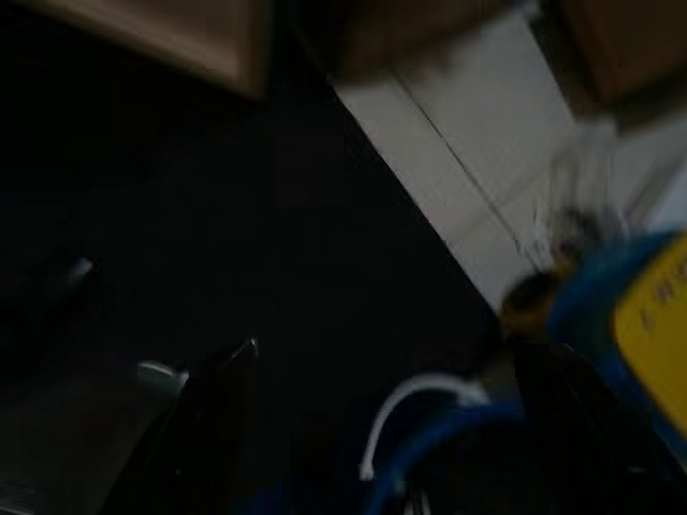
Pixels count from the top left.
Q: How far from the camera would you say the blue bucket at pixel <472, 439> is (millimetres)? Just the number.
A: 448
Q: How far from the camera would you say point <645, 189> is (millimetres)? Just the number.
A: 845
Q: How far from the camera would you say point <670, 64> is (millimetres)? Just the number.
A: 747
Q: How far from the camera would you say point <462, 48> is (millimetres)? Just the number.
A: 808
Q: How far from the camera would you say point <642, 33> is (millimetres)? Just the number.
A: 746
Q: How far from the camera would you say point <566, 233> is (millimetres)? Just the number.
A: 781
